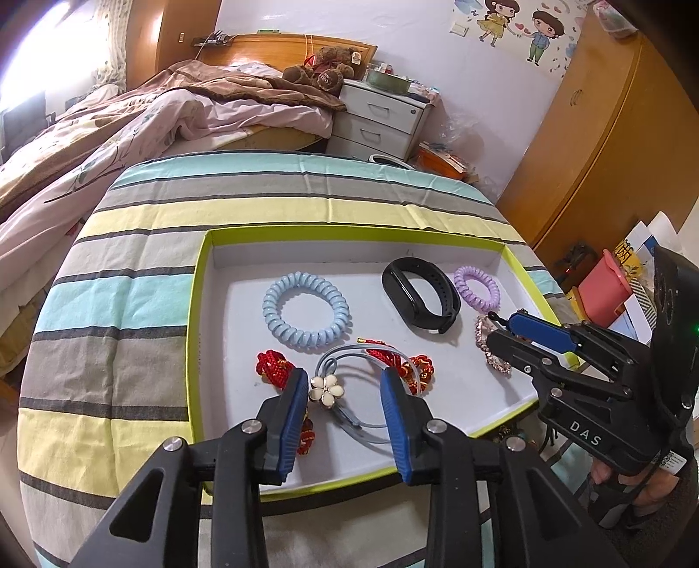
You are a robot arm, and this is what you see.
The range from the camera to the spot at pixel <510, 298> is 24.5 cm.
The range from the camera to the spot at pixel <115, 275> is 14.3 cm.
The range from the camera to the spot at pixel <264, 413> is 8.6 cm.
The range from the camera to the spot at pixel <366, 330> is 17.2 cm.
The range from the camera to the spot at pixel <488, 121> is 112.3 cm.
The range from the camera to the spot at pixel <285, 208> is 24.1 cm.
